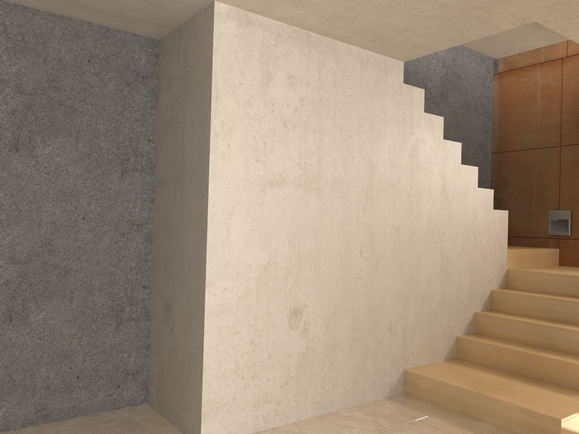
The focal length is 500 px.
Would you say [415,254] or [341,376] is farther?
[415,254]

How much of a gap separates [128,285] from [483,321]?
9.56ft

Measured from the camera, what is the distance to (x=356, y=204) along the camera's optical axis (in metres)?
3.49

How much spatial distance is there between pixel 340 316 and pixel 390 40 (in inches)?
74.2

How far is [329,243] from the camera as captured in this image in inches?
132

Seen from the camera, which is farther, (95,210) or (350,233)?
(350,233)

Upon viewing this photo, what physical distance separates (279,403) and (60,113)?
2242 millimetres

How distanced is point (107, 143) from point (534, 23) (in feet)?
10.4

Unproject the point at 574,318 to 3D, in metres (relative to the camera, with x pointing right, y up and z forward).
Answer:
(2.23, -0.79, 3.92)

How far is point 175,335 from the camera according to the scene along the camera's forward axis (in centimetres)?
309

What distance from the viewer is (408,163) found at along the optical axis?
381 centimetres

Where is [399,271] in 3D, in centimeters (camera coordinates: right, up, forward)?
(82, -41, 376)

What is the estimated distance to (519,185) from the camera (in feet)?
18.4

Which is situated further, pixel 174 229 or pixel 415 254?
pixel 415 254

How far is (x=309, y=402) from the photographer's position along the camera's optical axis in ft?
10.6

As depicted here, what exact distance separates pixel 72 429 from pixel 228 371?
39.7 inches

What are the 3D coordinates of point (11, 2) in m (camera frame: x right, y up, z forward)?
(-1.62, 1.25, 2.92)

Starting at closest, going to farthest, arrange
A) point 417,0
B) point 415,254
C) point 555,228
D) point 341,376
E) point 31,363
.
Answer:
point 417,0
point 31,363
point 341,376
point 415,254
point 555,228

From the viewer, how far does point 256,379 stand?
3000 mm

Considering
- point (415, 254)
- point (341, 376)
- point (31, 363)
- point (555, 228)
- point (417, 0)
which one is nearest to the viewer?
point (417, 0)

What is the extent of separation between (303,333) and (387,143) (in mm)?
1493

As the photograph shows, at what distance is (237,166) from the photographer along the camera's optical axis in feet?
9.56

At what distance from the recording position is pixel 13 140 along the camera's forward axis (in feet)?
9.62
